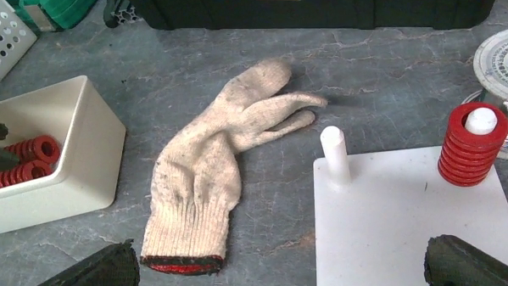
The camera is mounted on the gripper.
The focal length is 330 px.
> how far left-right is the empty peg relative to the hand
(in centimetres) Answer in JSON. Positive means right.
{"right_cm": 3.6}
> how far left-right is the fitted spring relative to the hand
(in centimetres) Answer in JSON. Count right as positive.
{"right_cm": 10.6}
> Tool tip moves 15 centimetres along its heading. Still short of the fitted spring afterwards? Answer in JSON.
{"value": false}
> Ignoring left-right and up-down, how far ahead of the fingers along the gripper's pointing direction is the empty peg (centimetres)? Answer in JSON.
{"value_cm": 10.3}
